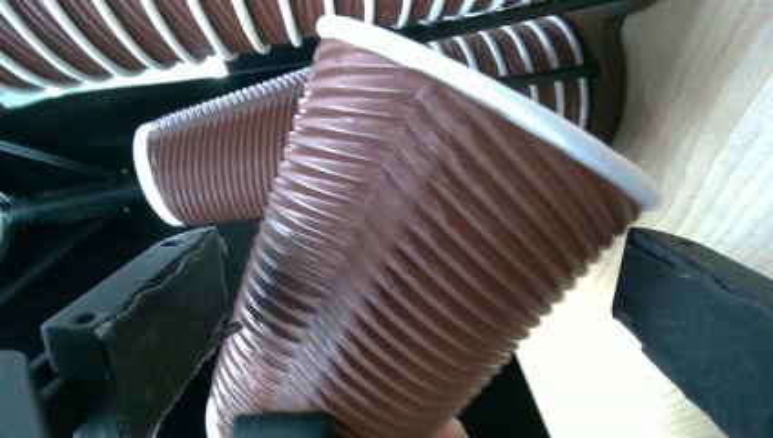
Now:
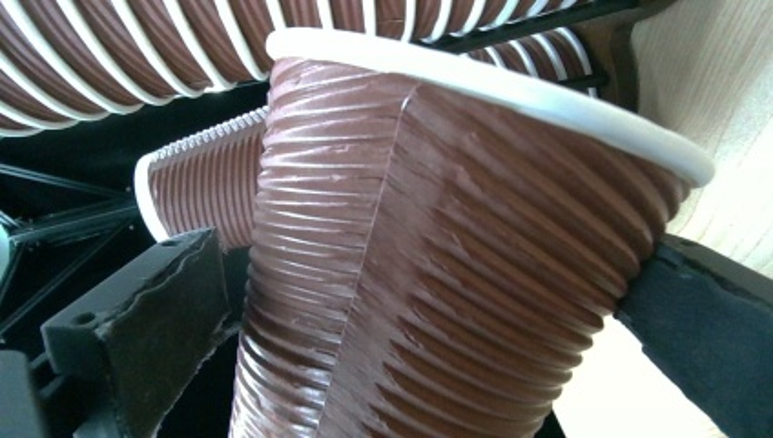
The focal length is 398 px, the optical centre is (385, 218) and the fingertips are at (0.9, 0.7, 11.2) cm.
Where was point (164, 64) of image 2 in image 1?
[168, 29]
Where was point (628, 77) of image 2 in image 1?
[617, 68]
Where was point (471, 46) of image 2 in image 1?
[466, 29]
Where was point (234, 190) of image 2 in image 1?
[231, 162]
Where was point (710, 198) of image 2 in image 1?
[688, 185]
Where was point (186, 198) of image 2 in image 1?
[184, 167]
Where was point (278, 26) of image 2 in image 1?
[281, 1]
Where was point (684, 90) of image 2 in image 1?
[669, 81]
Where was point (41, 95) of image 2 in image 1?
[45, 52]
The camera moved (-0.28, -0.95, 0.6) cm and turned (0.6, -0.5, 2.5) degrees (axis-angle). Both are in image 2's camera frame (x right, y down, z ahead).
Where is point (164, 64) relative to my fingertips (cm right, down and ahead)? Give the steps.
Match in image 1: (168, 29)
Lens distortion: small
Corrected for the turn = (168, 29) rotated by (-0.6, 0.5, -2.5) degrees = (166, 44)
Parallax in y = 44 - 64 = -20 px
Pixels from centre = 44 - 218 = -174 px
Depth = (focal length * move down - pixels from centre * move ahead) / parallax = (398 * (-0.95) - (-174) * 0.6) / (-20) = (-378.1 - (-104.4)) / (-20) = -273.7 / (-20) = 13.7 cm
Right of the camera = (x - centre x) * depth / focal length = (164 - 385) * 13.7 / 398 = -7.6 cm
Down from the camera = (y - centre y) * depth / focal length = (64 - 218) * 13.7 / 398 = -5.3 cm
From the fingertips = (right, down, depth) - fingertips = (-7.6, -5.3, 13.7) - (0.9, 0.7, 11.2) = (-8.5, -6.0, 2.5) cm
If I closed now, would that point be between the fingertips? no
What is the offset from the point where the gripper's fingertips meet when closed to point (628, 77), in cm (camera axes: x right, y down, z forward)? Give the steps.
Match in image 1: (617, 68)
Lens distortion: small
Corrected for the turn = (617, 68) rotated by (-0.6, 0.5, -2.5) degrees = (614, 62)
Parallax in y = 62 - 77 = -15 px
Pixels from centre = 62 - 218 = -156 px
Depth = (focal length * move down - pixels from centre * move ahead) / parallax = (398 * (-0.95) - (-156) * 0.6) / (-15) = (-378.1 - (-93.6)) / (-15) = -284.5 / (-15) = 19.0 cm
Right of the camera = (x - centre x) * depth / focal length = (628 - 385) * 19.0 / 398 = 11.6 cm
Down from the camera = (y - centre y) * depth / focal length = (77 - 218) * 19.0 / 398 = -6.7 cm
From the fingertips = (right, down, depth) - fingertips = (11.6, -6.7, 19.0) - (0.9, 0.7, 11.2) = (10.7, -7.4, 7.8) cm
If I closed now, would that point be between the fingertips? no
